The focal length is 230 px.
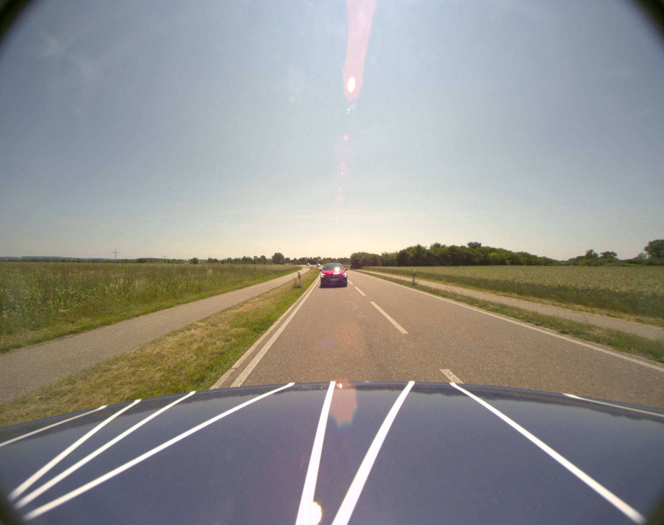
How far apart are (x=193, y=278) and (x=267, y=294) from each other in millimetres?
6069

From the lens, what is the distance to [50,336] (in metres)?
6.41

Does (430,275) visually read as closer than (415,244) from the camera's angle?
Yes

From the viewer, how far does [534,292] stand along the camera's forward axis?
13.4 metres

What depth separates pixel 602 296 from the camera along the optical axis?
1028cm

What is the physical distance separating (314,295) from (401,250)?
221 ft

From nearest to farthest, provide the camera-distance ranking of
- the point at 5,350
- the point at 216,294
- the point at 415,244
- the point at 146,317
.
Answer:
the point at 5,350
the point at 146,317
the point at 216,294
the point at 415,244

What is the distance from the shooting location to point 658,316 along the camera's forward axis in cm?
836

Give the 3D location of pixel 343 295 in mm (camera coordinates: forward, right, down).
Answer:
(12107, 525, 1583)

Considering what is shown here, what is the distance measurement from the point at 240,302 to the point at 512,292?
1671 cm

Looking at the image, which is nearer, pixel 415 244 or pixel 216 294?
pixel 216 294

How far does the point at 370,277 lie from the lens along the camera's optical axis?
81.4ft

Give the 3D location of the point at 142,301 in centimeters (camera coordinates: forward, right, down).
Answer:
(1065, -870, 165)

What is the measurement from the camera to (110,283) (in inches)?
478

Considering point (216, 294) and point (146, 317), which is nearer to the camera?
point (146, 317)

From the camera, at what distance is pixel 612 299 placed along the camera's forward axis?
32.5 ft

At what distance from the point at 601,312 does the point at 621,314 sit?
20.9 inches

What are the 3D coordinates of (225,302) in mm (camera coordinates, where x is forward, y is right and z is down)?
(12317, -5725, 1994)

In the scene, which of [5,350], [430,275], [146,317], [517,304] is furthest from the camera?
[430,275]

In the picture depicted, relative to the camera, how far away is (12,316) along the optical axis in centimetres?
720

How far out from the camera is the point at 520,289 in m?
14.5

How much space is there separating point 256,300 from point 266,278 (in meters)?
16.2

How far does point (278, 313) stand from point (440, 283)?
1895 cm
